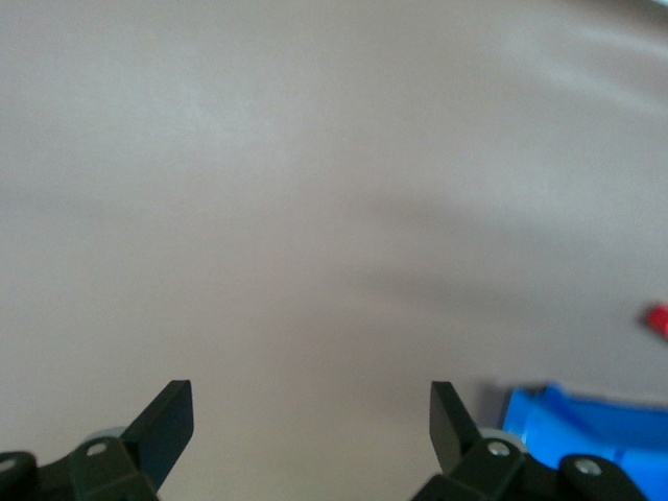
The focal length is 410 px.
- Estimate the camera's range to the spot at (x=378, y=278).
- 22.3 inches
- Q: distance between the spot at (x=519, y=163) and the spot at (x=325, y=204)?
- 10.4 inches
- Which is at less depth: the spot at (x=282, y=399) or the spot at (x=162, y=69)?
- The spot at (x=162, y=69)
- Can you measure the spot at (x=48, y=258) to the spot at (x=282, y=399)?
- 15.1 inches
